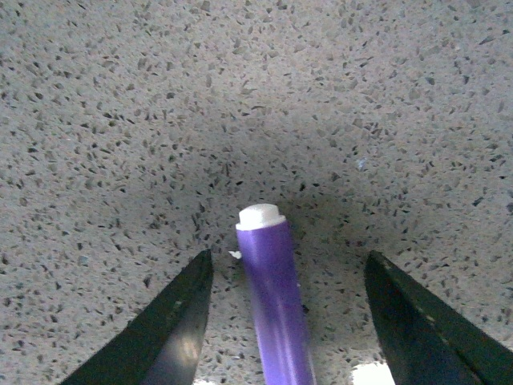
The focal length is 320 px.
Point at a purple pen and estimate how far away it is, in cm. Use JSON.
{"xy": [264, 236], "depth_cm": 9.2}
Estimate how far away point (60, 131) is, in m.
0.105
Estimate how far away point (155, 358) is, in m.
0.059
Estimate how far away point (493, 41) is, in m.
0.099
